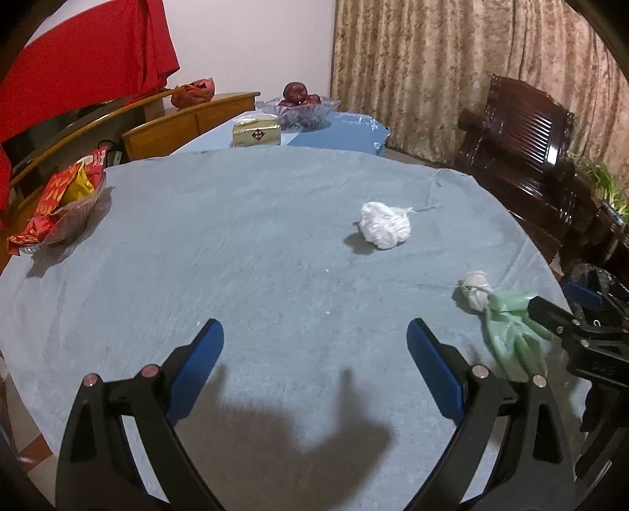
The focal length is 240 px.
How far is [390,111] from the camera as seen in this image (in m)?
1.859

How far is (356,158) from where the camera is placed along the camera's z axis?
470 millimetres

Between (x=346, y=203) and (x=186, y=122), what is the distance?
1115 mm

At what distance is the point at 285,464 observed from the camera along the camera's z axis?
12.0 cm

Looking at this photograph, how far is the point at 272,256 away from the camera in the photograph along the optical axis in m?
0.266

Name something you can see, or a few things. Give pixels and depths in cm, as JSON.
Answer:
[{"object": "tissue box", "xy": [256, 134], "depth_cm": 50.8}, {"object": "crumpled white tissue", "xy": [385, 230], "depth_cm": 25.9}, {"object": "glove", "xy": [515, 334], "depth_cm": 16.2}, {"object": "fruit bowl", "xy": [297, 111], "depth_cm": 58.2}]

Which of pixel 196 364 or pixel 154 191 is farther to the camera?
pixel 154 191

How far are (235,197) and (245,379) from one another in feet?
0.917

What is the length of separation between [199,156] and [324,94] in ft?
7.149

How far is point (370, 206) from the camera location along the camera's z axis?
276 millimetres

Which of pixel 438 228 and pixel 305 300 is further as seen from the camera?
pixel 438 228

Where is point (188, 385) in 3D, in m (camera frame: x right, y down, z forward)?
(-0.047, 0.048, 0.072)

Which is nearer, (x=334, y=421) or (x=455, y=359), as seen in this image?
(x=455, y=359)

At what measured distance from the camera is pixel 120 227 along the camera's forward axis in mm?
313

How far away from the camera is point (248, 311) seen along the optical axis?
0.704 feet

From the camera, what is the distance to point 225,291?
0.231 m

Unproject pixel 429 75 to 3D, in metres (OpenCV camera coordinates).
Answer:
(0.958, -1.539, 1.430)

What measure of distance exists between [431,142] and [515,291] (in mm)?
2103
